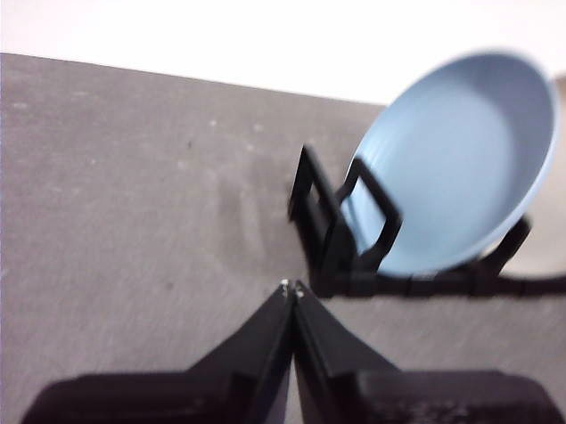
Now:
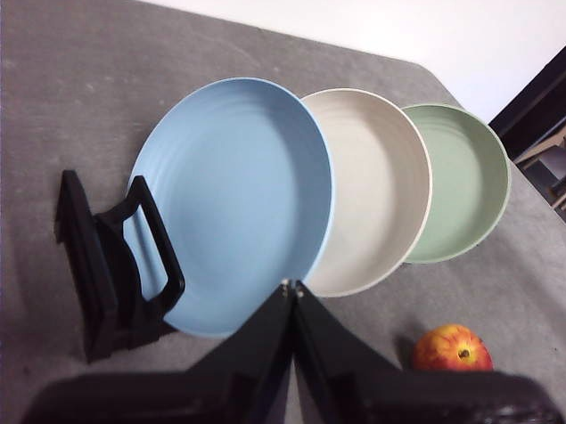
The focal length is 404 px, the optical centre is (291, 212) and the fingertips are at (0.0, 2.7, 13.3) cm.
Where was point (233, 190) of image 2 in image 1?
[443, 163]
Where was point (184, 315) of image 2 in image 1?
[396, 269]
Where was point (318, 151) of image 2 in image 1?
[540, 108]
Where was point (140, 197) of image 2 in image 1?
[359, 172]
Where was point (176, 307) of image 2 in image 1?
[391, 252]
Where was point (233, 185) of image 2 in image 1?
[443, 160]
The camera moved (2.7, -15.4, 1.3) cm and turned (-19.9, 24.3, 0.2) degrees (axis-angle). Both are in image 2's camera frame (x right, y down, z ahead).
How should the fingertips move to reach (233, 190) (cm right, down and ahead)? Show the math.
Match in image 1: (443, 163)
Lens distortion: small
Without the rotation = (443, 163) rotated by (19.9, -24.3, -0.2) degrees = (269, 14)
Parallax in y = 14 - 190 = -176 px
Pixels from centre = 14 - 212 = -198 px
Depth = (focal length * move down - pixels from centre * move ahead) / parallax = (404 * (-15.4) - (-198) * 1.3) / (-176) = (-6221.6 - (-257.4)) / (-176) = -5964.2 / (-176) = 33.9 cm
Right of the camera = (x - centre x) * depth / focal length = (233 - 291) * 33.9 / 404 = -4.9 cm
Down from the camera = (y - centre y) * depth / focal length = (190 - 212) * 33.9 / 404 = -1.8 cm
From the fingertips = (right, down, depth) - fingertips = (-4.9, -1.8, 33.9) - (0.0, 2.7, 13.3) = (-4.9, -4.5, 20.6) cm
Between the fingers? no
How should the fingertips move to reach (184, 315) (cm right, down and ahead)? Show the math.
Match in image 1: (396, 269)
Lens distortion: small
Without the rotation = (396, 269) rotated by (19.9, -24.3, -0.2) degrees = (220, 125)
Parallax in y = 125 - 315 = -190 px
Pixels from centre = 125 - 212 = -87 px
Depth = (focal length * move down - pixels from centre * move ahead) / parallax = (404 * (-15.4) - (-87) * 1.3) / (-190) = (-6221.6 - (-113.1)) / (-190) = -6108.5 / (-190) = 32.1 cm
Right of the camera = (x - centre x) * depth / focal length = (184 - 291) * 32.1 / 404 = -8.5 cm
Down from the camera = (y - centre y) * depth / focal length = (315 - 212) * 32.1 / 404 = 8.2 cm
From the fingertips = (right, down, depth) - fingertips = (-8.5, 8.2, 32.1) - (0.0, 2.7, 13.3) = (-8.5, 5.5, 18.8) cm
Between the fingers? no
